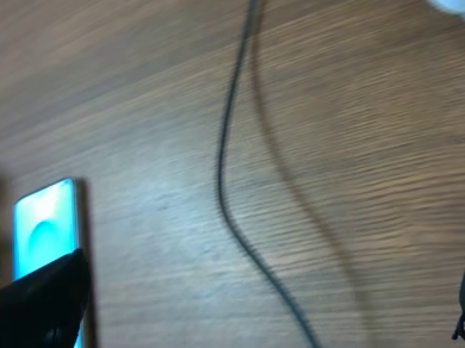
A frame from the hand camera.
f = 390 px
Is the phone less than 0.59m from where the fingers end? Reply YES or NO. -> YES
